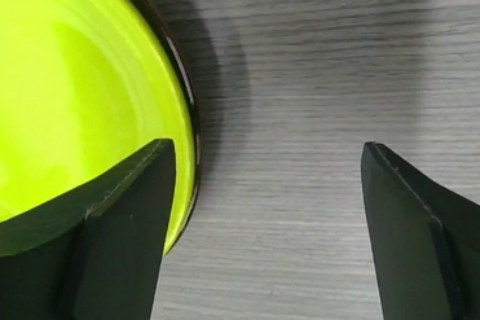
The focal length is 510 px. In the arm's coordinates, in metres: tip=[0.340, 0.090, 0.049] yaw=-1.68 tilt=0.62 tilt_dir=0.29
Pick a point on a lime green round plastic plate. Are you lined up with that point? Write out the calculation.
Lime green round plastic plate: pixel (16, 75)
Spot straight below the gripper: (293, 111)
Offset right in the image ≈ -0.110 m
Offset up in the image ≈ 0.007 m
Image right, in the arm's axes = (cos(yaw), sin(yaw)) = (cos(-1.68), sin(-1.68)) = (-0.109, -0.994)
Image up, in the arm's axes = (-sin(yaw), cos(yaw)) = (0.994, -0.109)
Move = offset right · image right + offset up · image up = -0.110 · (-0.109, -0.994) + 0.007 · (0.994, -0.109) = (0.019, 0.109) m
New position = tip + move = (0.340, 0.090) + (0.019, 0.109) = (0.359, 0.199) m
Length of the move = √(0.019² + 0.109²) = 0.111 m
Lined up (within 0.02 m)? 0.111 ≥ 0.02, so no
